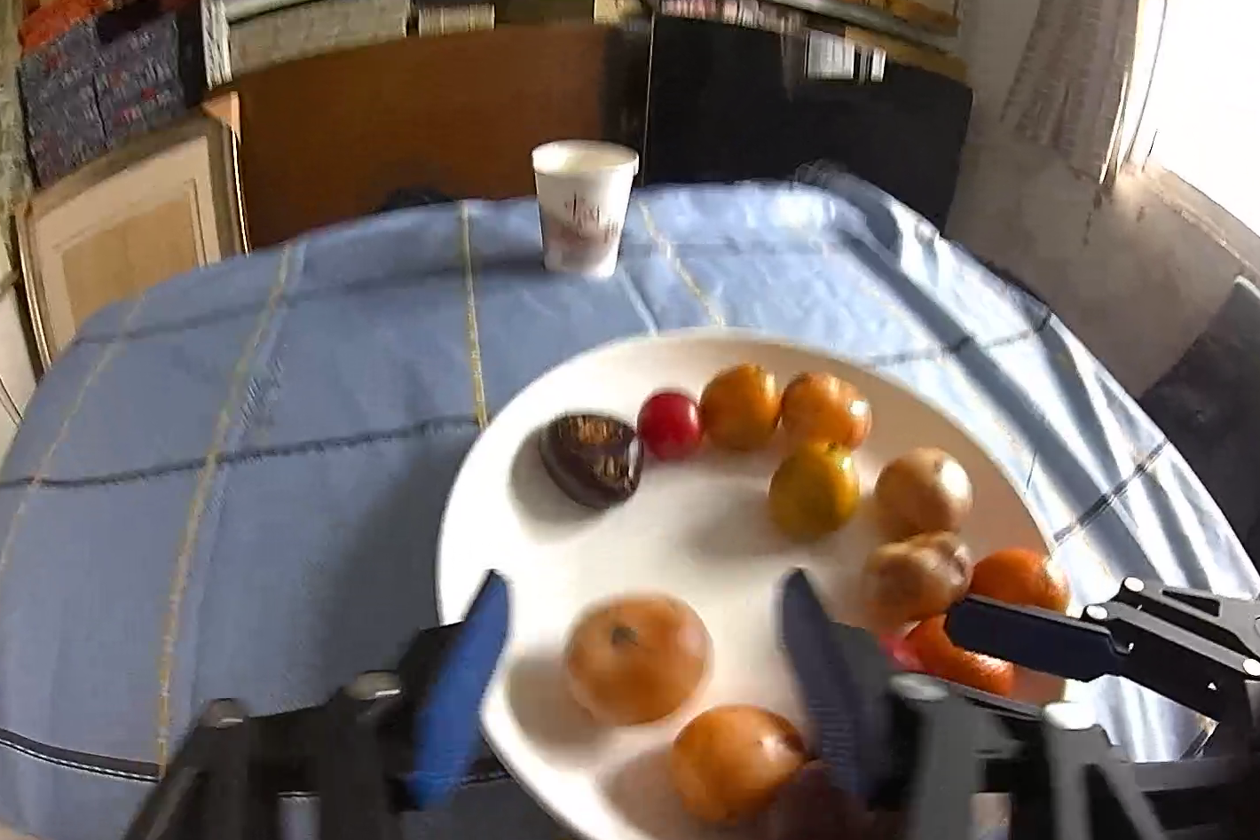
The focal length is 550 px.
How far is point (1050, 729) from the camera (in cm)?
6.0
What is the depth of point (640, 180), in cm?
107.8
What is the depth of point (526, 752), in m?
0.130
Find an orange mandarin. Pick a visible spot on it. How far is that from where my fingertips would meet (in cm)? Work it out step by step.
Where the fingertips would meet: at (643, 587), depth ~ 13.1 cm
Orange mandarin: at (637, 660), depth ~ 14.6 cm
Forward = object depth - fingertip depth = 14.6 - 13.1 = 1.5 cm
Right of the fingertips ~ -0.2 cm
Down from the fingertips ~ 2.6 cm
Total distance = sqrt(forward**2 + right**2 + down**2) = sqrt(1.5**2 + (-0.2)**2 + 2.6**2) = 3.0 cm
